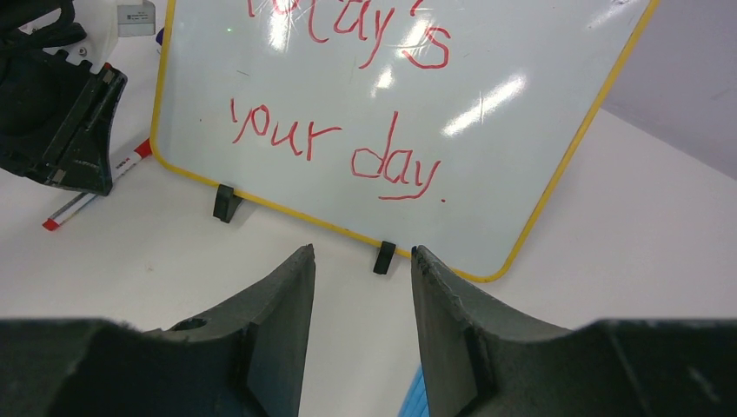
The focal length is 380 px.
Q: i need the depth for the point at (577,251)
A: 42.7 centimetres.
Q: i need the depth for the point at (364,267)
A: 36.4 centimetres.
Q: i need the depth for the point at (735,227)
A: 50.5 centimetres.
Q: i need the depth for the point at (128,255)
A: 32.3 centimetres.
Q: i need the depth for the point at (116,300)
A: 30.4 centimetres.
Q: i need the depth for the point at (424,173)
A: 32.1 centimetres.
